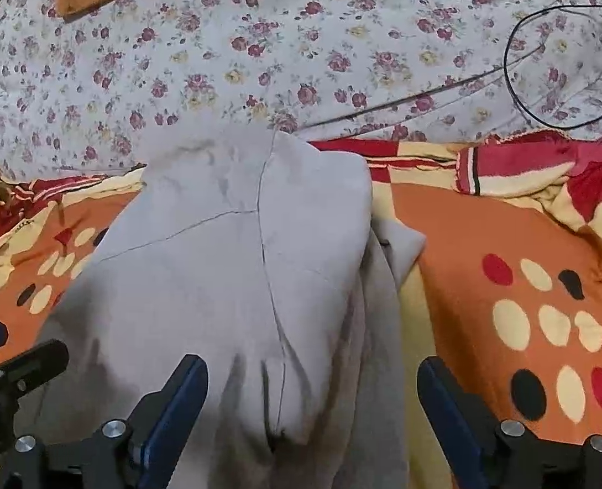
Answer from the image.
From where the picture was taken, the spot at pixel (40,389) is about 0.139 m away.
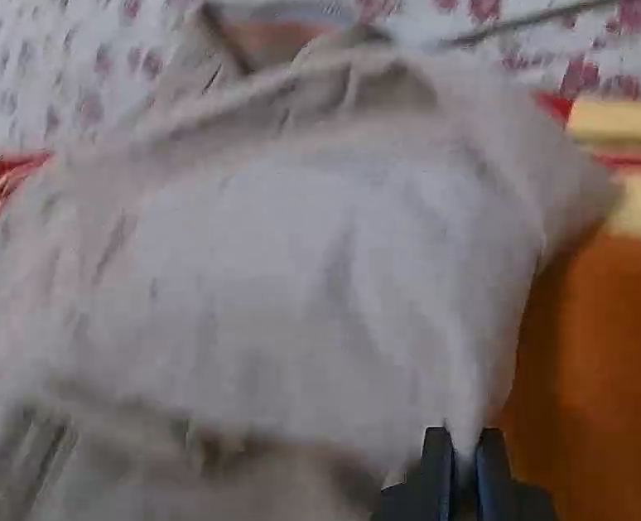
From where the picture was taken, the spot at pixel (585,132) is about 0.243 m away.
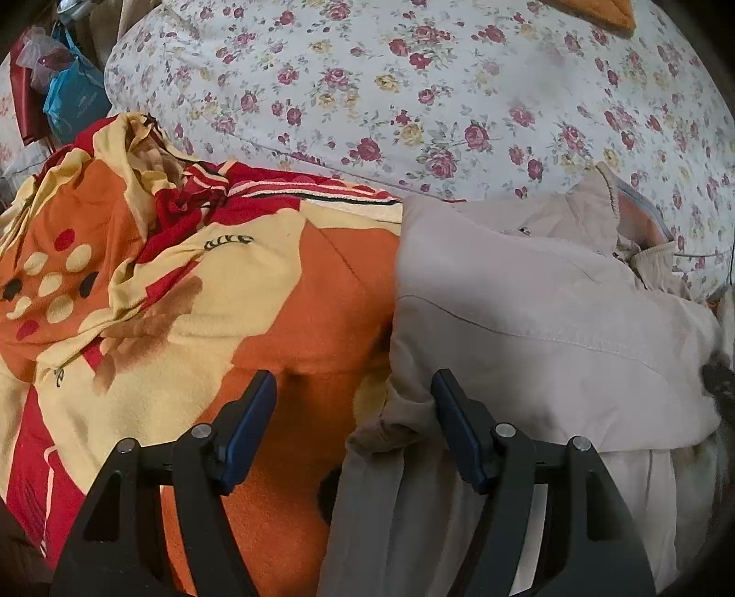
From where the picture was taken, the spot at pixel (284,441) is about 0.121 m away.
